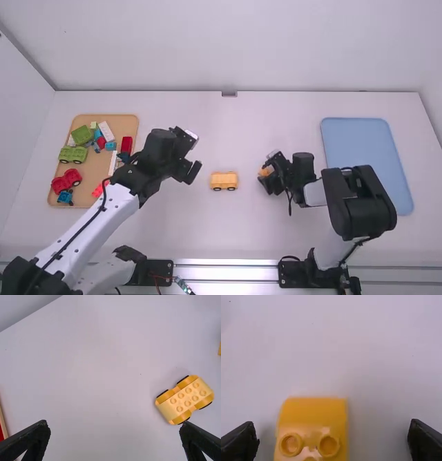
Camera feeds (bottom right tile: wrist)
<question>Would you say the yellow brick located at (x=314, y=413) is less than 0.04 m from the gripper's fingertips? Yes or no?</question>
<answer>Yes.</answer>
